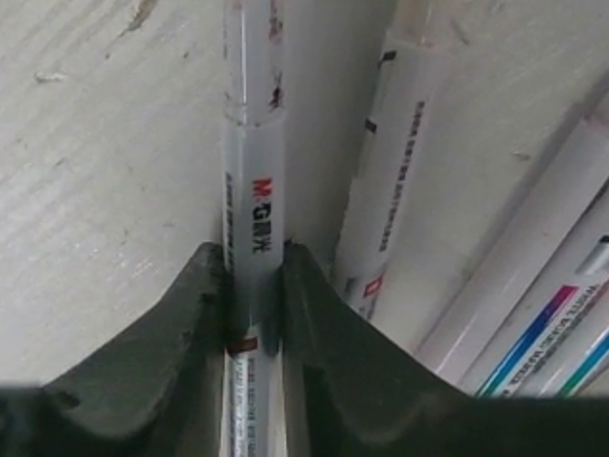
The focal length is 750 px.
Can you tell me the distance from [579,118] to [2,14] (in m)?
0.101

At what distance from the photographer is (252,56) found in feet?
0.350

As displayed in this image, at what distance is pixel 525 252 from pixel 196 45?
7.0cm

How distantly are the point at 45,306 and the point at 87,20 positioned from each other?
0.070 metres

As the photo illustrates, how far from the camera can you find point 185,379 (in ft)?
0.275

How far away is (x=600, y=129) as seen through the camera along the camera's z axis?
0.411ft

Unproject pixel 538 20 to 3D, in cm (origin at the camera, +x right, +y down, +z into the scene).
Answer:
(3.7, -3.3, 12.0)

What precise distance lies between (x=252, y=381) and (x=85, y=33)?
70 mm

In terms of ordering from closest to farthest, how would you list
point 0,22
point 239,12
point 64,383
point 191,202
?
point 64,383 < point 239,12 < point 0,22 < point 191,202

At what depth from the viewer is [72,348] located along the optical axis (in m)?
0.172

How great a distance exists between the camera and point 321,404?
0.249 ft

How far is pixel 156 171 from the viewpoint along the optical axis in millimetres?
141

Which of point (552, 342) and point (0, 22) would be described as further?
point (552, 342)

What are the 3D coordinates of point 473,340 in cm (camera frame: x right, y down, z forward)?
(3.3, 2.2, 15.3)

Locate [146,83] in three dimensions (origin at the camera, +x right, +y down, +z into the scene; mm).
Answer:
(-28, -26, 130)

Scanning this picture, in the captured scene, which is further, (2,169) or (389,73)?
(2,169)

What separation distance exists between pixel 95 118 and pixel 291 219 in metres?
0.042

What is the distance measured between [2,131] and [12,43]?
1.9 centimetres

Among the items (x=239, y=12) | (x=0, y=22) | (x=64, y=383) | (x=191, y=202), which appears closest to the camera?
(x=64, y=383)

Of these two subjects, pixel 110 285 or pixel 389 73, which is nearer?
pixel 389 73

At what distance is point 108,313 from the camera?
0.540 ft

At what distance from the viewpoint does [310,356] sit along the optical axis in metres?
0.091

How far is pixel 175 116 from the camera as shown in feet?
0.438
